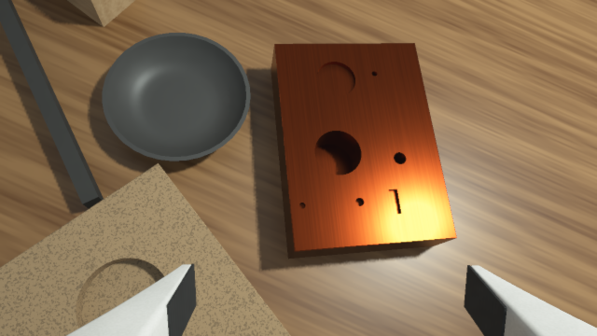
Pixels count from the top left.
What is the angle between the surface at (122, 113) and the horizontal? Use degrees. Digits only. 44
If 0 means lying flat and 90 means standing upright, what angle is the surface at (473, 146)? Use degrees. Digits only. 0
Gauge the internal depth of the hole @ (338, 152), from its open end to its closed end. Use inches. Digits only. 1
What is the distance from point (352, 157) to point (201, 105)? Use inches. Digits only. 5
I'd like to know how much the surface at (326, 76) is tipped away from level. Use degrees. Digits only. 0
